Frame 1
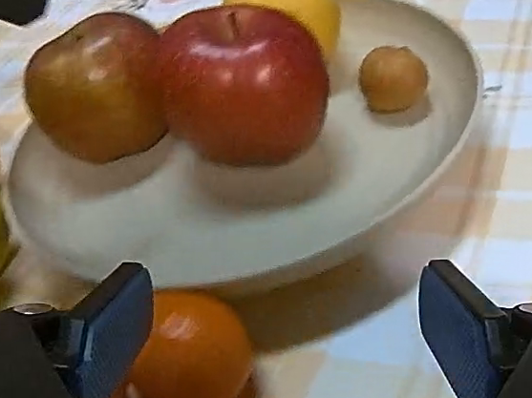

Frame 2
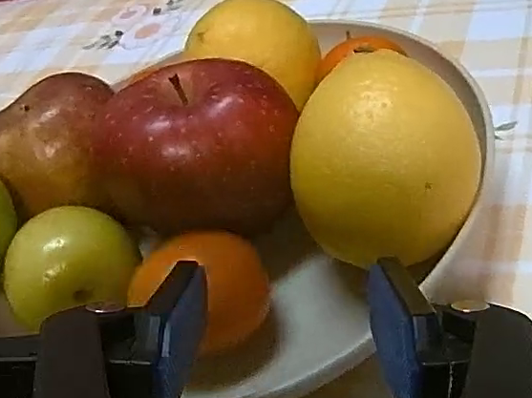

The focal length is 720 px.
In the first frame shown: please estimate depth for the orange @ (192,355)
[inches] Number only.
7.2
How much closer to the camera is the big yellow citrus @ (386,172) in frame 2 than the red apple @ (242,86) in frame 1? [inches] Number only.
2.5
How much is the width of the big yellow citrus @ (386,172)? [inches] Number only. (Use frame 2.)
2.2
